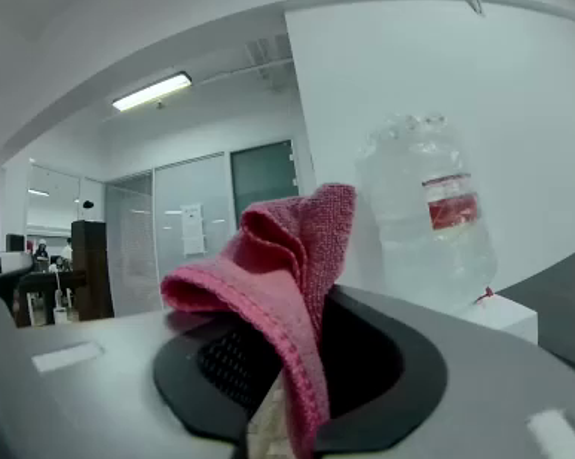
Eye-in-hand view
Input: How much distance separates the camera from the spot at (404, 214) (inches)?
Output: approximately 17.3 in
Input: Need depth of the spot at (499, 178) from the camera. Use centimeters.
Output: approximately 58.9 cm
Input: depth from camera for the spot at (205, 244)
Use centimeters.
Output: approximately 280.7 cm
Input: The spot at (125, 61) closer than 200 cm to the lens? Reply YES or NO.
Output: YES
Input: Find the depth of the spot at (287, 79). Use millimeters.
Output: approximately 2524 mm
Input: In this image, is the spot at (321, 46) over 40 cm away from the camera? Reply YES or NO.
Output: YES
